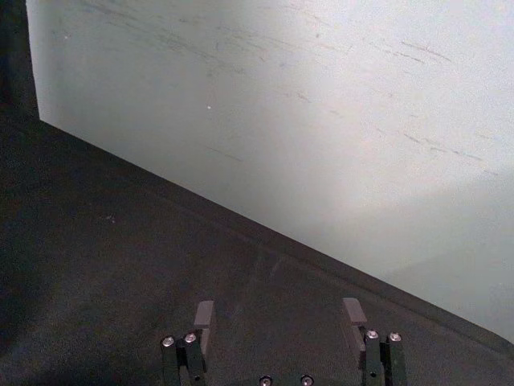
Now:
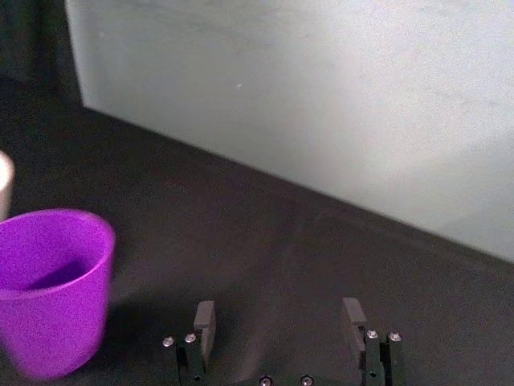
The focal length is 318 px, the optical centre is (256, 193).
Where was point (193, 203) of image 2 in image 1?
[131, 245]
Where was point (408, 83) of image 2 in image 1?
[379, 123]
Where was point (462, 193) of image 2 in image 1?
[425, 237]
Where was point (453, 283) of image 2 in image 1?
[413, 353]
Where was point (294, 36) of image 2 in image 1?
[268, 64]
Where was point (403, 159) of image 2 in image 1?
[370, 199]
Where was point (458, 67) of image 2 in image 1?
[428, 113]
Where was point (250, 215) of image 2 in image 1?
[197, 262]
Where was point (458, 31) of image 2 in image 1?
[429, 79]
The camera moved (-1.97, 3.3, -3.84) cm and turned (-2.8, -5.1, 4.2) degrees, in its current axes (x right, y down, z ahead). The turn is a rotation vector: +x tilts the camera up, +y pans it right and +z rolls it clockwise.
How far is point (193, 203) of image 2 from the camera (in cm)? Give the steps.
In image 1: (131, 245)
Lens distortion: small
Without the rotation = (131, 245) rotated by (2.8, 5.1, -4.2) degrees = (167, 236)
Shift in y = 236 - 203 = 33 px
Pixels from centre = 236 - 193 = 43 px
Depth = (focal length · move down - pixels from centre · move ahead) / shift = (318 · 3.3 - 43 · (-3.84)) / 33 = (1049.4 - (-165.12)) / 33 = 1214.52 / 33 = 36.8 cm
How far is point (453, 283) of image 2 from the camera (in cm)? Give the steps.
In image 1: (413, 353)
Lens distortion: small
Without the rotation = (413, 353) rotated by (2.8, 5.1, -4.2) degrees = (457, 328)
Shift in y = 328 - 283 = 45 px
Pixels from centre = 328 - 193 = 135 px
Depth = (focal length · move down - pixels from centre · move ahead) / shift = (318 · 3.3 - 135 · (-3.84)) / 45 = (1049.4 - (-518.4)) / 45 = 1567.8 / 45 = 34.8 cm
